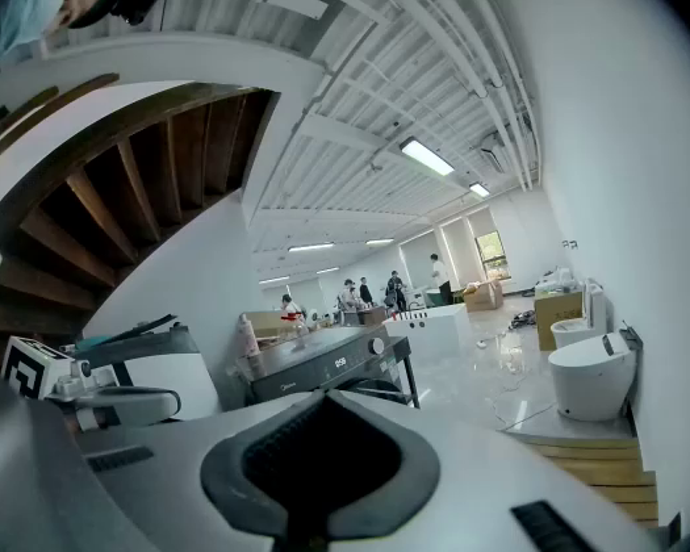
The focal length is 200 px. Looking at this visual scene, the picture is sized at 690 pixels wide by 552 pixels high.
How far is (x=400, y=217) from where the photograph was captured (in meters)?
5.00

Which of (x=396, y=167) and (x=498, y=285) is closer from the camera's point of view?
(x=396, y=167)

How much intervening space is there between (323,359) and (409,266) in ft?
16.85

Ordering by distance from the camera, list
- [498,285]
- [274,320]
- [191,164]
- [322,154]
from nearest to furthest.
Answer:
[191,164] < [274,320] < [322,154] < [498,285]

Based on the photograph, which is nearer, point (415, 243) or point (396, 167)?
point (396, 167)

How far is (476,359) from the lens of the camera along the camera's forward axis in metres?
2.33

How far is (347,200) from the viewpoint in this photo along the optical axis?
3582 millimetres

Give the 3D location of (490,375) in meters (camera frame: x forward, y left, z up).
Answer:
(1.833, -1.663, -1.063)

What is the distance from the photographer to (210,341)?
1.56 metres

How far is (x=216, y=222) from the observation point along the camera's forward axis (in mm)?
1857

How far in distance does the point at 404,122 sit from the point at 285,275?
14.423 ft

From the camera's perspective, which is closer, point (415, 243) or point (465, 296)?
point (465, 296)

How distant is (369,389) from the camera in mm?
640

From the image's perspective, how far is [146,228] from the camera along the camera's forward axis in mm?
1133

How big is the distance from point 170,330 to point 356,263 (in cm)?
531.6

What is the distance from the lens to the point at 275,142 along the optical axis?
1.49 m

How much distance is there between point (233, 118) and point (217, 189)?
900mm

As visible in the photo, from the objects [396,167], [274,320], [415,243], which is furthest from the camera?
[415,243]

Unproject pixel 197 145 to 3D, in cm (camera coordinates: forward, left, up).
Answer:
(104.7, 98.3, 93.6)

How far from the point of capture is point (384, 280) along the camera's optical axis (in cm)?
550.5

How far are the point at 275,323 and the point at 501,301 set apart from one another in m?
5.02

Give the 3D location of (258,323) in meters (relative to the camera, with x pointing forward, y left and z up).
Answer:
(1.795, 0.846, -0.464)

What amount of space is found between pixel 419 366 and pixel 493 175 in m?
4.32
